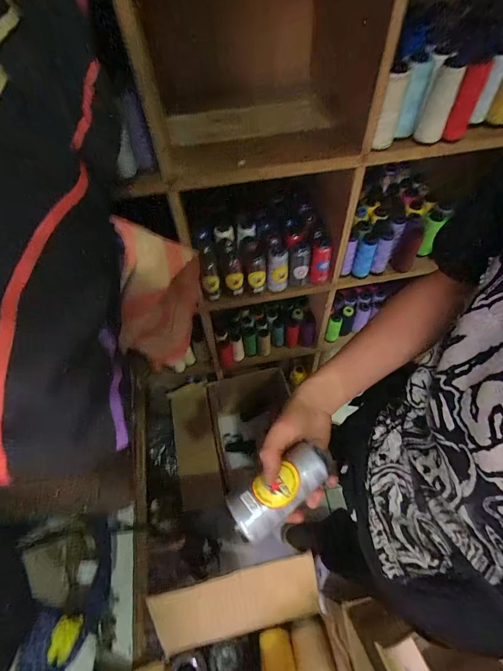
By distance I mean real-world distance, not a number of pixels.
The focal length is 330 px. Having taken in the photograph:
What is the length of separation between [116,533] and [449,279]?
56.3 centimetres

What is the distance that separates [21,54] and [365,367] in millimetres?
436

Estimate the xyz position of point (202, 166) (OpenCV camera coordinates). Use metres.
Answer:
(-0.079, -0.271, 0.536)

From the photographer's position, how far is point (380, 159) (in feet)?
1.912

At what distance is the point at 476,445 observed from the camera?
22.5 cm

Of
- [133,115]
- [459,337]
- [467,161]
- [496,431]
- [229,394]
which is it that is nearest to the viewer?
[496,431]

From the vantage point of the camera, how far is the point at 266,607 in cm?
45.2

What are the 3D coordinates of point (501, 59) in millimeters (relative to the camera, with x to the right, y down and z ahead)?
(388, -428, 516)

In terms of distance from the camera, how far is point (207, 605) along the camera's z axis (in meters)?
0.455

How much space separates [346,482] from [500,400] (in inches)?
12.68

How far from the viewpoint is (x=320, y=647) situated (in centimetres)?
42.3

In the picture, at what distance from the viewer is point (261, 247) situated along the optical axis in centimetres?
75.6

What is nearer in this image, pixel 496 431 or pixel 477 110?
pixel 496 431

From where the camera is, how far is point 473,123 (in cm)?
59.6

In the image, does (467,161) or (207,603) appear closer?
(207,603)

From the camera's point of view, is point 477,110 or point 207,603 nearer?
point 207,603

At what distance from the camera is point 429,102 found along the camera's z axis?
21.43 inches

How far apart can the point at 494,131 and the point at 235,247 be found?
1.731 ft

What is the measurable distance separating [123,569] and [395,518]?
0.387m

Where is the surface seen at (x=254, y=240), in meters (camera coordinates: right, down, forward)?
(0.007, -0.220, 0.769)

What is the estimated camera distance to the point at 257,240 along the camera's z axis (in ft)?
2.524

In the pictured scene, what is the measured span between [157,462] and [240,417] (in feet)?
1.089

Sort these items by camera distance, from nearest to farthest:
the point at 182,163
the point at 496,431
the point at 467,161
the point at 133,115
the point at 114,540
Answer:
the point at 496,431, the point at 133,115, the point at 114,540, the point at 182,163, the point at 467,161
